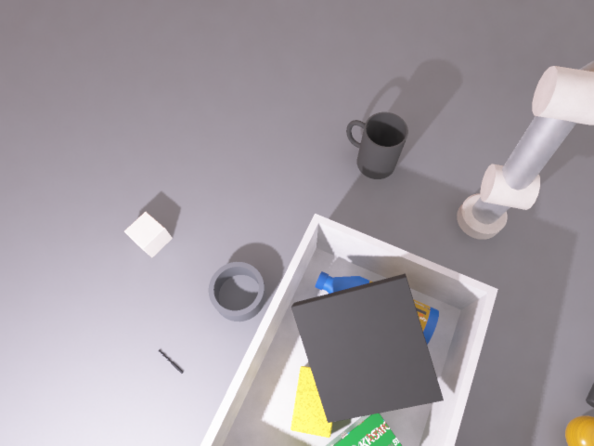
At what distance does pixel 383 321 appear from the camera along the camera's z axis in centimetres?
58.5

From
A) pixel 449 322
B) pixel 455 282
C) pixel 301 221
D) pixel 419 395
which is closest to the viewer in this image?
pixel 419 395

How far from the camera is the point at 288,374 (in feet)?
2.298

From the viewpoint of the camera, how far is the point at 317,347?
607 mm

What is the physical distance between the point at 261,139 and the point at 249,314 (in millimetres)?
374

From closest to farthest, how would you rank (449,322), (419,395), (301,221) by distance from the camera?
(419,395) < (449,322) < (301,221)

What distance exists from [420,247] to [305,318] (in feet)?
0.986

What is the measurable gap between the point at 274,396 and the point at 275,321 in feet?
0.427

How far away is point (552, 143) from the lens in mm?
580

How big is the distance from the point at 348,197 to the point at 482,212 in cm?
24.3

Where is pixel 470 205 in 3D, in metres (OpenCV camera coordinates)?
(0.321, -0.032, 0.787)

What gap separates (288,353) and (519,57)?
842 millimetres

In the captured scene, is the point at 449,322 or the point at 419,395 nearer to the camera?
the point at 419,395

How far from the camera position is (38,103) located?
935 mm

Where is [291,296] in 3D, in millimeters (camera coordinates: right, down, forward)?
(-9, 128, 738)

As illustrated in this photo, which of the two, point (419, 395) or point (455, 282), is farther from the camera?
point (455, 282)

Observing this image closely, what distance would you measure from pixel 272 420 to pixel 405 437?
209 millimetres

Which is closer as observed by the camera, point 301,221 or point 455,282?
point 455,282

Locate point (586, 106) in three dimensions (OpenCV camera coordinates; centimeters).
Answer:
(35.4, -14.3, 52.0)

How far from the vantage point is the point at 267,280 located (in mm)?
769

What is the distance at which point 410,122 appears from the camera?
2.976 feet

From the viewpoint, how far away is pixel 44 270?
0.780 metres

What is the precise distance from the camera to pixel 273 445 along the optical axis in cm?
65.9
